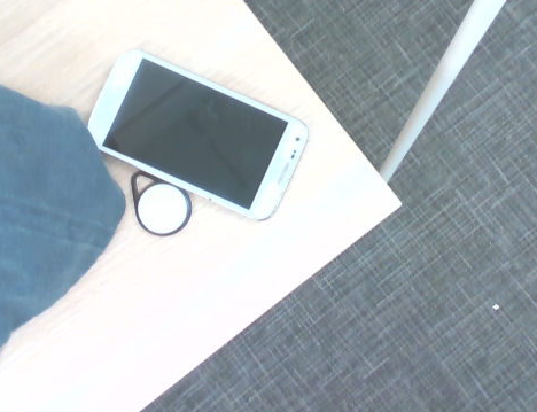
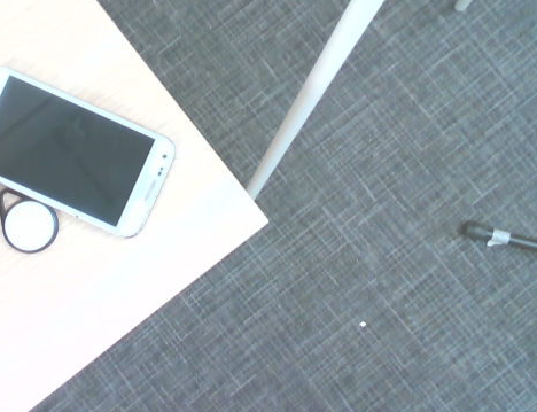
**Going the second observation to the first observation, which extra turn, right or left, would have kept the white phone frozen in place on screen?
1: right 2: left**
1

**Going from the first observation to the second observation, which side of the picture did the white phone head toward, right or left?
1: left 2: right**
1

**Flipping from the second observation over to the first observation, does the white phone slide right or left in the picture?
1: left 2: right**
2

